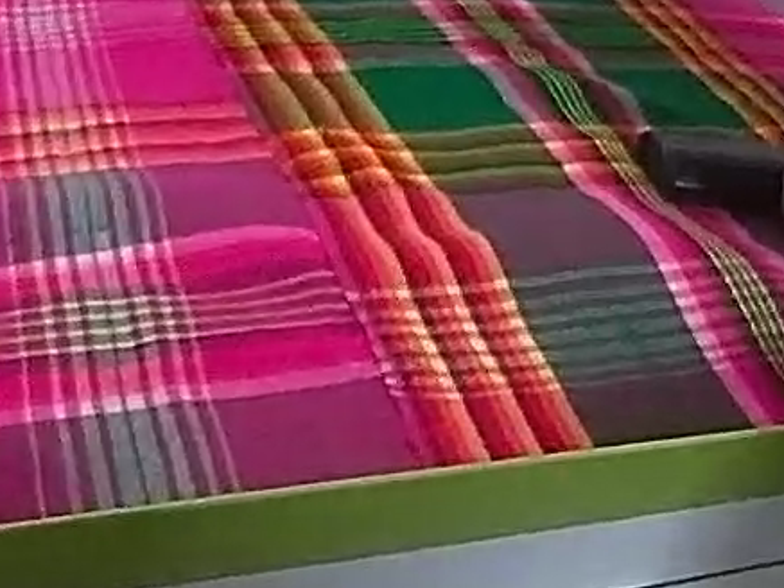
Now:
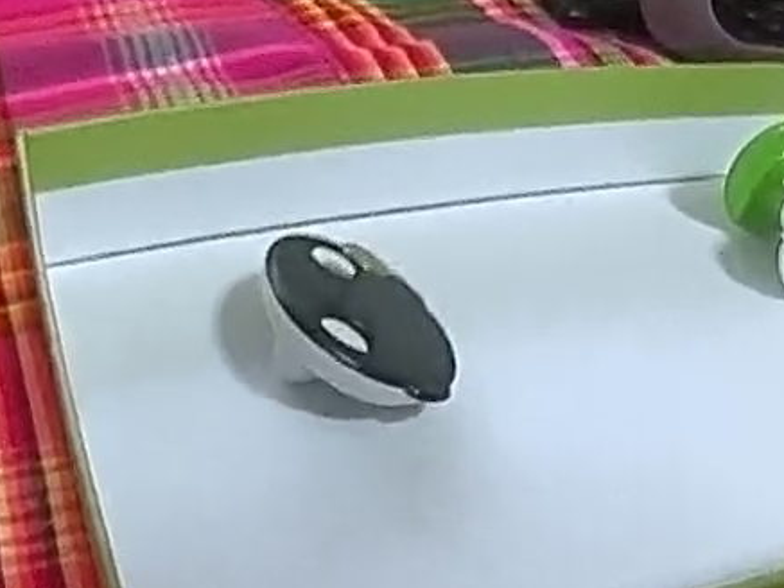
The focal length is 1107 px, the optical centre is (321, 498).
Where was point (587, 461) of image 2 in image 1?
out of view
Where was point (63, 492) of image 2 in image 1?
out of view
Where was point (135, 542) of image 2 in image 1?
out of view
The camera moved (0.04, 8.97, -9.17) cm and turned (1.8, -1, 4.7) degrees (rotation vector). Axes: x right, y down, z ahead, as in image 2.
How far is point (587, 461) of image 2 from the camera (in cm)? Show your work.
Same point in image 1: out of view, so can't triangulate
Depth by eye ≈ 20.2 cm
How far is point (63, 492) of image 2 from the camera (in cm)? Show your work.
Same point in image 1: out of view, so can't triangulate
Depth by eye ≈ 19.4 cm
